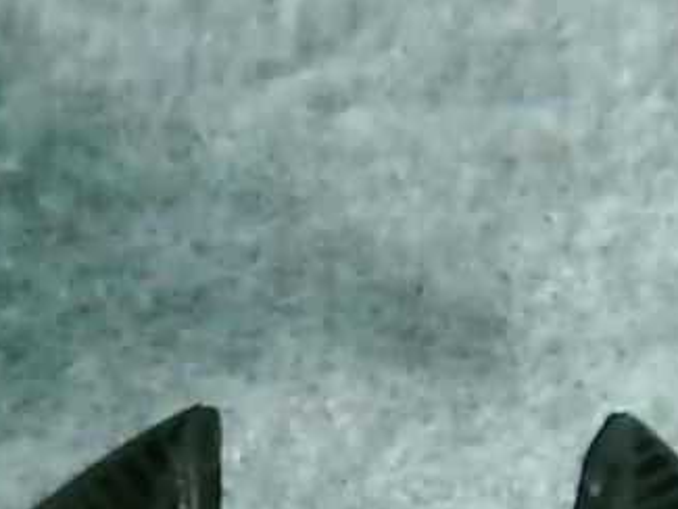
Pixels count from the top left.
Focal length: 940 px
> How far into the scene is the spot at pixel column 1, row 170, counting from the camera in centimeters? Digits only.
12.7
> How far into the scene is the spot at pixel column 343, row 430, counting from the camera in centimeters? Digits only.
13.8
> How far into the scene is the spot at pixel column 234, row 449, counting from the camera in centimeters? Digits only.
13.8
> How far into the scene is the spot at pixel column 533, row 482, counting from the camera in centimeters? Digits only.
14.1
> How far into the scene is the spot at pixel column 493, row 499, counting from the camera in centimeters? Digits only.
14.2
